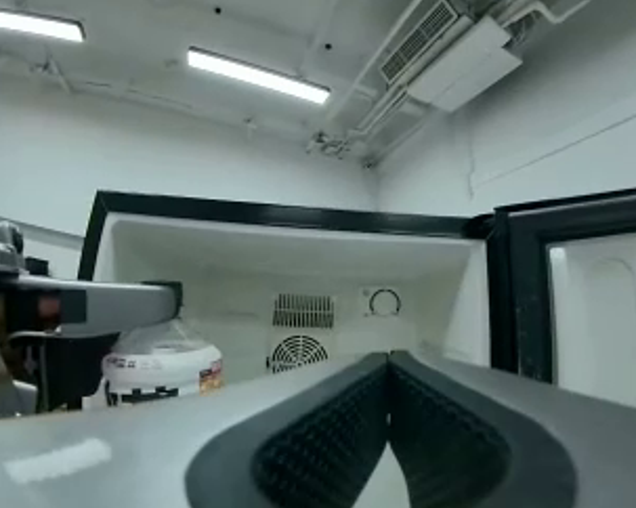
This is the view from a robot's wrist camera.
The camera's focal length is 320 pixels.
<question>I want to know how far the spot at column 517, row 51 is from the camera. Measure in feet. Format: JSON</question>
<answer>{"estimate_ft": 6}</answer>
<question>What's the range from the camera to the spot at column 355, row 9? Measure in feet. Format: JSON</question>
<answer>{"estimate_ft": 7}</answer>
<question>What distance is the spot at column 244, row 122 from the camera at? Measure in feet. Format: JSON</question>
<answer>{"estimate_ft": 11}</answer>
